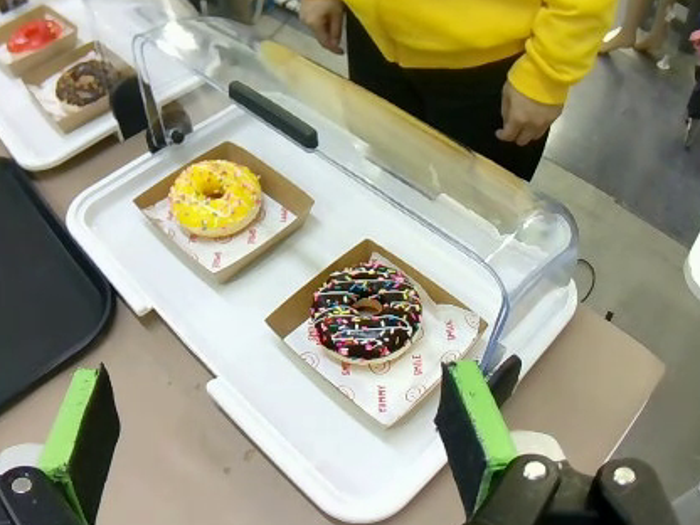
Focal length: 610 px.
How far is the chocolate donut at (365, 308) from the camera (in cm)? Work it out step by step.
True size ≈ 9.0 cm
Opposite edges: (315, 328), (418, 296)
Size in the image = √((418 − 315)² + (328 − 296)²) = 108 px
Depth = focal length × true size / size in the image = 610 × 9.0 / 108 = 50.8 cm
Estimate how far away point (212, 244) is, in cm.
58.8
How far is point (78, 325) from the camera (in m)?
0.540
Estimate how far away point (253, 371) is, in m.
0.494
